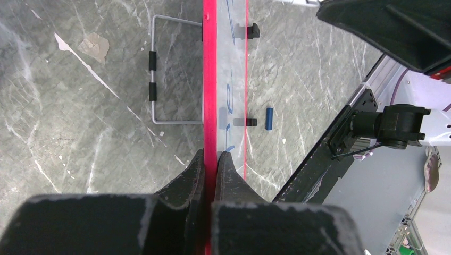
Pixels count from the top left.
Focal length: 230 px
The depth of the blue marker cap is 429 millimetres.
